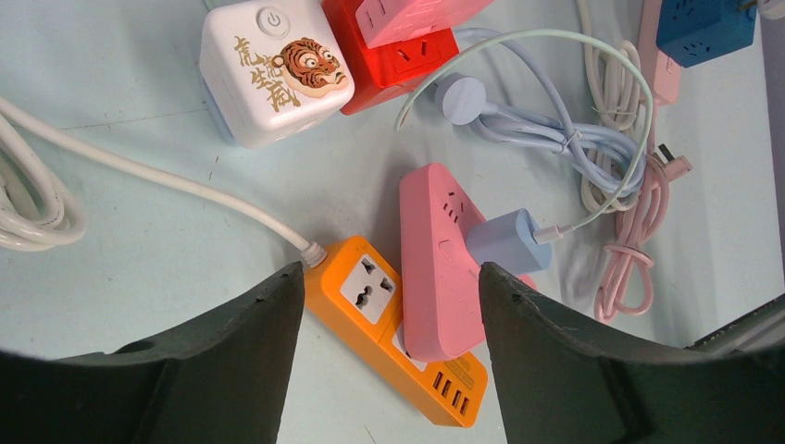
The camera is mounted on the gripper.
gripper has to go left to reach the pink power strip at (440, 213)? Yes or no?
No.
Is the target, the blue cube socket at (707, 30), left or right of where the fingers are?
Right.
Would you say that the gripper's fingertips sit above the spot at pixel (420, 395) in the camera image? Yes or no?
Yes.
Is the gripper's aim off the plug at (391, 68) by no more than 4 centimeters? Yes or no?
Yes.
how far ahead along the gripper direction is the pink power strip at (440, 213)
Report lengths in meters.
Approx. 0.100 meters.
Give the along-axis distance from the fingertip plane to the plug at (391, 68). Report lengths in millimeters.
Approx. 113 millimeters.
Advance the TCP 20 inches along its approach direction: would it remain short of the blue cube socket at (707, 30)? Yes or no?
No.
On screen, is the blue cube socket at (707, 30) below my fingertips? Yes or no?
No.
